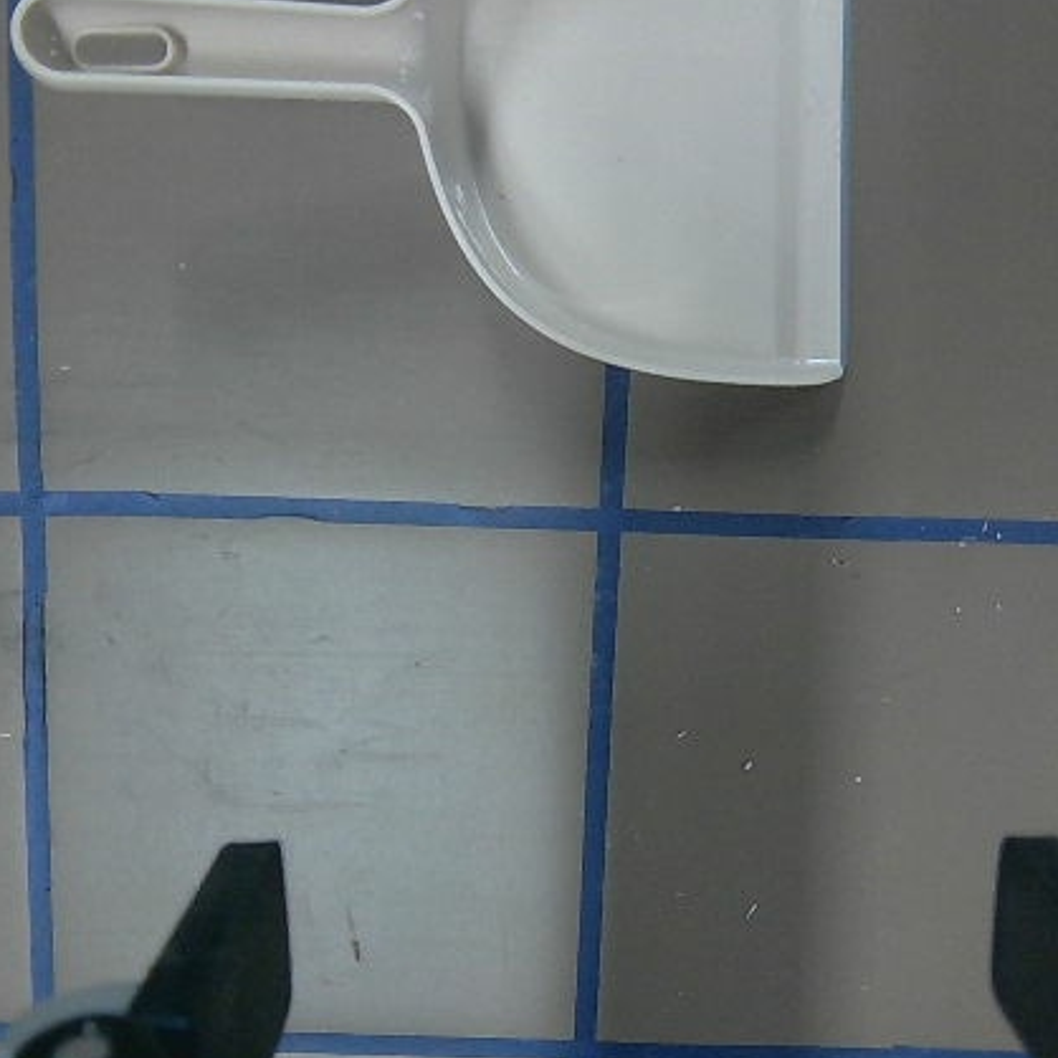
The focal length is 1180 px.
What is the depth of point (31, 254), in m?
0.47
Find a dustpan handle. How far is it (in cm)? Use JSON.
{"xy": [135, 41], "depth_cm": 38.2}
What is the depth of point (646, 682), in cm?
49.9
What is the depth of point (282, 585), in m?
0.49
